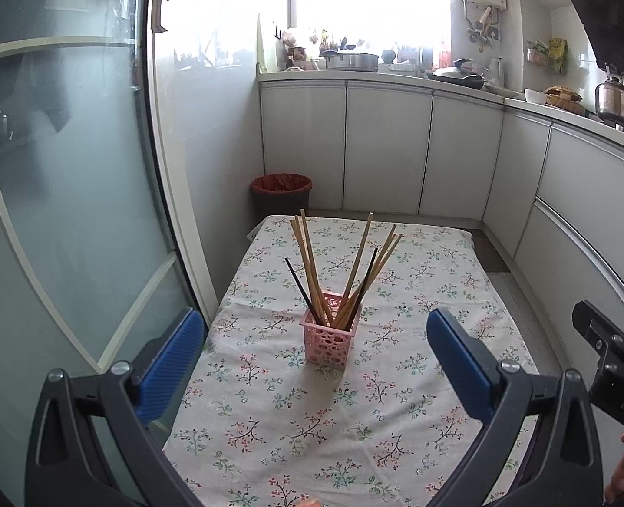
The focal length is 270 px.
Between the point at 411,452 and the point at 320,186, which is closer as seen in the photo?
the point at 411,452

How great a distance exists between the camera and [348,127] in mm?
1107

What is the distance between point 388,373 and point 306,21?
6.395 ft

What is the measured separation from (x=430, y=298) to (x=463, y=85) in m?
1.095

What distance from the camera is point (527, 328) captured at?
756 mm

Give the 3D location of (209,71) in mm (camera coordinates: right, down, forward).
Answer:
(-309, -536, 617)

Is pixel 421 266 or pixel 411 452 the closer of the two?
pixel 411 452

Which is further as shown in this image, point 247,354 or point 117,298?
point 247,354

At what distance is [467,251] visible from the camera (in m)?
0.650

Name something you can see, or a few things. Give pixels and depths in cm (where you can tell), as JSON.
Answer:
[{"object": "floral tablecloth", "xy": [348, 418], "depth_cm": 32.5}, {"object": "pink perforated holder", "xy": [329, 338], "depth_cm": 36.5}, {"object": "frosted glass door", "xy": [65, 179]}, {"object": "red liner", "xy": [281, 188]}]

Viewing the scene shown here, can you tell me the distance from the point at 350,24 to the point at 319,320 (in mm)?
1819

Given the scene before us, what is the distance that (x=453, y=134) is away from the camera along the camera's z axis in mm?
1043

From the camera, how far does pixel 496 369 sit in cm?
6.4

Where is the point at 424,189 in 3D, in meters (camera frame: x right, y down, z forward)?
(0.563, -0.313, 1.232)

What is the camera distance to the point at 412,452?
0.269m

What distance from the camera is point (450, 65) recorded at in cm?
123.7

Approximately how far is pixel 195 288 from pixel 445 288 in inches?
20.93

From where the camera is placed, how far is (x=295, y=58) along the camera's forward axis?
1.309 meters
